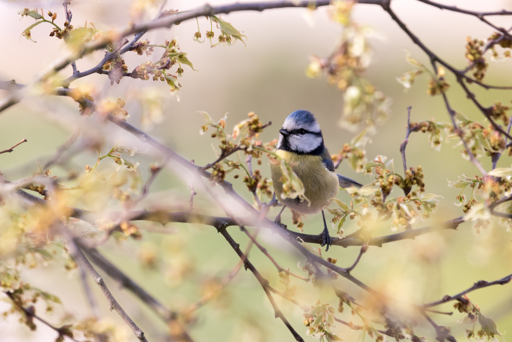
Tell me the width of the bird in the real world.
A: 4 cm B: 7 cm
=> A
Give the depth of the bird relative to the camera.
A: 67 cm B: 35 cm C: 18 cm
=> B
